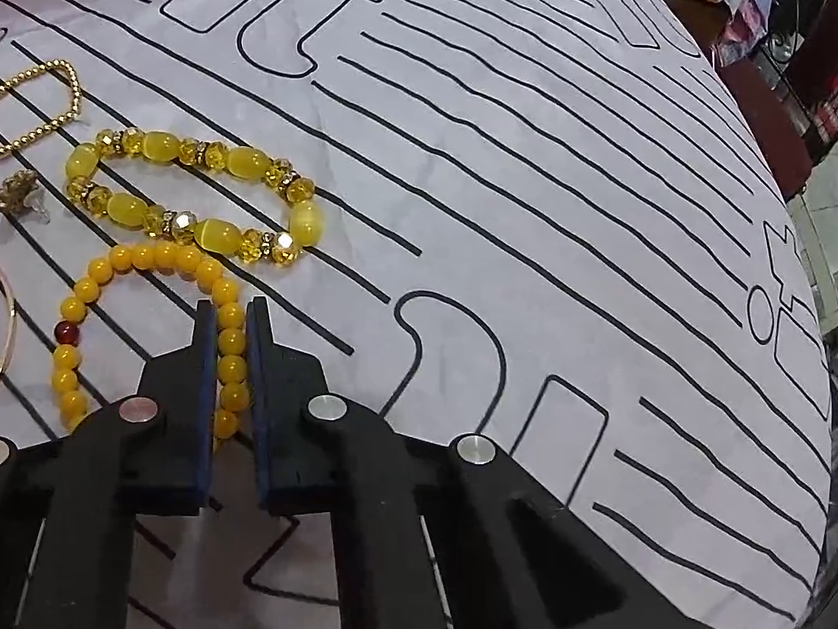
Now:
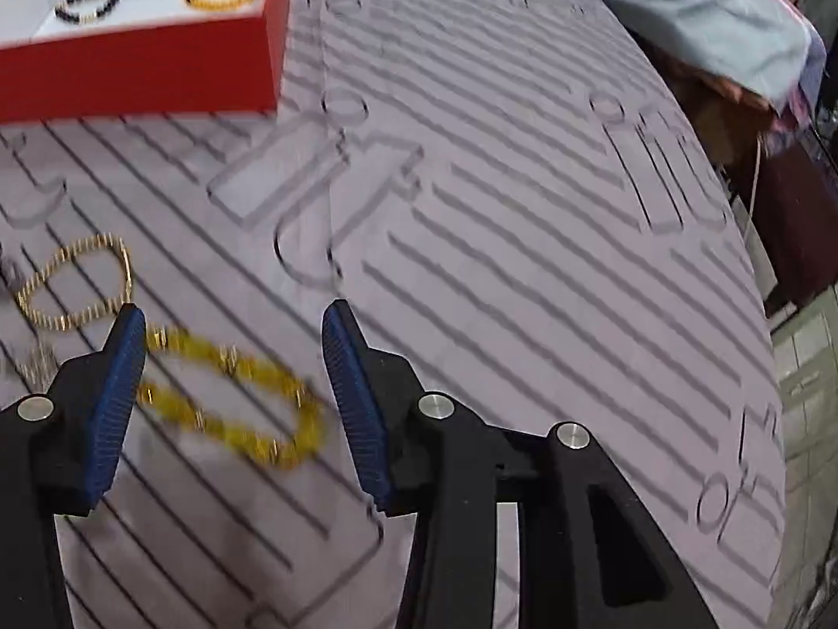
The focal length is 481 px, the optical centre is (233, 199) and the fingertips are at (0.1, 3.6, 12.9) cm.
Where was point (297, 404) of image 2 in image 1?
[285, 193]
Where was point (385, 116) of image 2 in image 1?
out of view
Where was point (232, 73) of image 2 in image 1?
out of view
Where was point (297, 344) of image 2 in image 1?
[275, 132]
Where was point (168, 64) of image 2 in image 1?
out of view
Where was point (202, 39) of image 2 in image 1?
out of view
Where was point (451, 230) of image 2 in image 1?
[427, 29]
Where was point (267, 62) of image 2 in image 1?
out of view
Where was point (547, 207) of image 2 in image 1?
[522, 15]
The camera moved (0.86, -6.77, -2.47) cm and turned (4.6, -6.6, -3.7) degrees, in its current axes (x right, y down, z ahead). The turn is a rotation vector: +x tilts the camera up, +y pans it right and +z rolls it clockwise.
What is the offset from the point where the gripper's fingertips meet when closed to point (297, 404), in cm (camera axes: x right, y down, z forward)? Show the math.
In image 1: (285, 193)
Lens distortion: too large to triangulate
Depth ~ 17.3 cm
Right of the camera ~ 2.5 cm
Down from the camera ~ 8.0 cm
Offset = (right, down, depth) - fingertips = (2.5, 8.0, 17.3) - (0.1, 3.6, 12.9) = (2.4, 4.4, 4.4) cm
Would the fingertips close on that exact spot? no
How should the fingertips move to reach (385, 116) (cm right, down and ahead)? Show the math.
In image 1: out of view, so can't triangulate
Depth ~ 25.5 cm
Right of the camera ~ 8.5 cm
Down from the camera ~ -4.6 cm
Offset = (right, down, depth) - fingertips = (8.5, -4.6, 25.5) - (0.1, 3.6, 12.9) = (8.4, -8.2, 12.6) cm
Would the fingertips close on that exact spot? no
